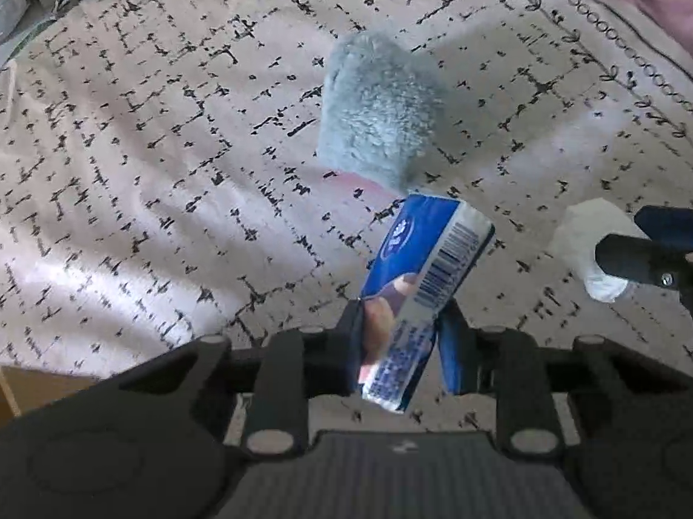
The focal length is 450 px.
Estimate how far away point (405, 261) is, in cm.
14.3
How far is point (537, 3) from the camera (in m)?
0.336
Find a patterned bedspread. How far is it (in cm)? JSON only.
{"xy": [131, 193], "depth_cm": 26.3}
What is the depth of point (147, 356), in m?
0.227
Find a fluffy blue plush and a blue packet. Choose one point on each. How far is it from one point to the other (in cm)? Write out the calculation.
Fluffy blue plush: at (383, 100), depth ≈ 21.6 cm
Blue packet: at (437, 237), depth ≈ 14.1 cm
Offset across the image ≈ 6.4 cm
Depth offset = 21.6 - 14.1 = 7.5 cm
Total distance = √(offset across the image² + depth offset²) = √(6.4² + 7.5²) = 9.9 cm
